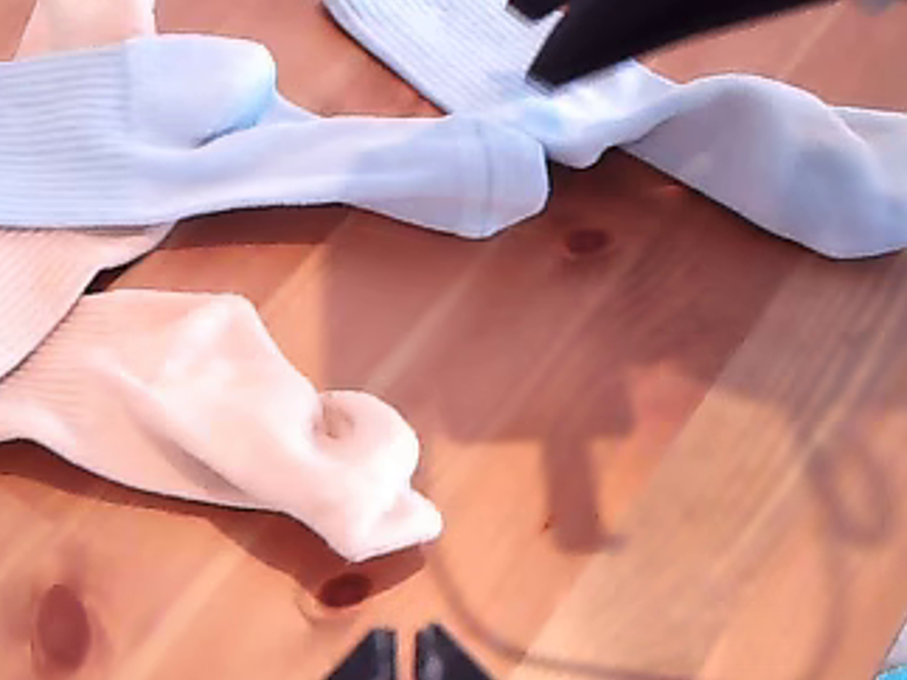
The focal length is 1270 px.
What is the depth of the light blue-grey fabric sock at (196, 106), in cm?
45.9
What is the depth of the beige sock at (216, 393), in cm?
42.1
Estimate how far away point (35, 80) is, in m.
0.447
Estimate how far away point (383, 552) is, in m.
0.368
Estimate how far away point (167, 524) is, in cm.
39.3
